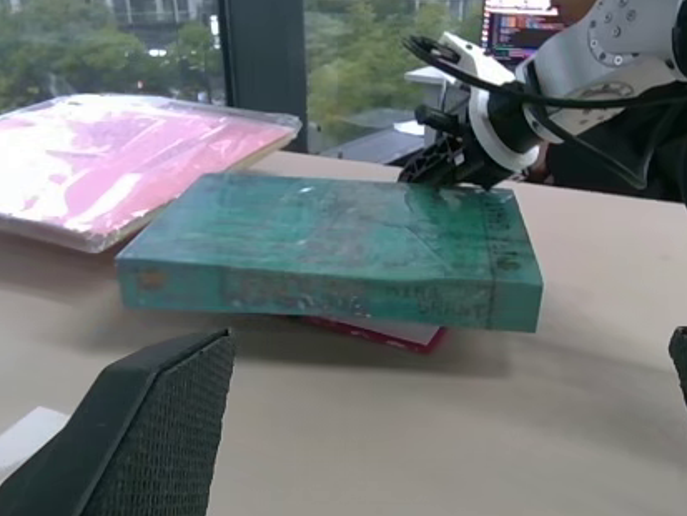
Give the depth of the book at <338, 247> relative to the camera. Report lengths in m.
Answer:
Looks like 0.400 m.
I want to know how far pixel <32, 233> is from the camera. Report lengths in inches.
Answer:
18.6 in from the camera.
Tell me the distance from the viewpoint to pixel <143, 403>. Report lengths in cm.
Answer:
7.1 cm from the camera.
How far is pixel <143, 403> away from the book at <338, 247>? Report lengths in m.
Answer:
Around 0.330 m, point to point.
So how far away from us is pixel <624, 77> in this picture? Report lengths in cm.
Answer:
Looks like 36.7 cm.
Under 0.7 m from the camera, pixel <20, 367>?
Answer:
Yes.
